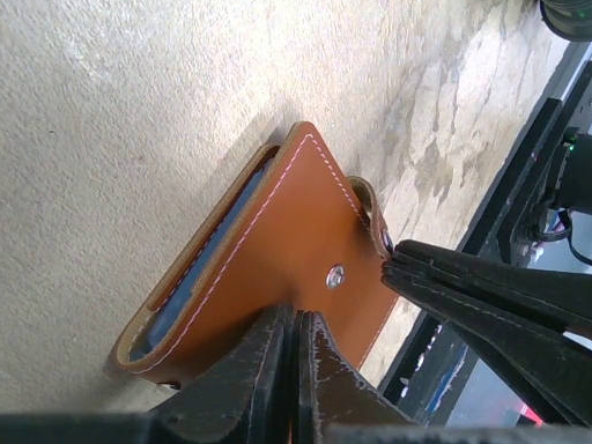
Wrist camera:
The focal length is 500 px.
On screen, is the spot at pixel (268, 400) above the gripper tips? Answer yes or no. no
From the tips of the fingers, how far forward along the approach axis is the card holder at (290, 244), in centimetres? approximately 1.4 centimetres
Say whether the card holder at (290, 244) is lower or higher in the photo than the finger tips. higher
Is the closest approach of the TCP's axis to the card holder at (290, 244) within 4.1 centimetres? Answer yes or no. yes
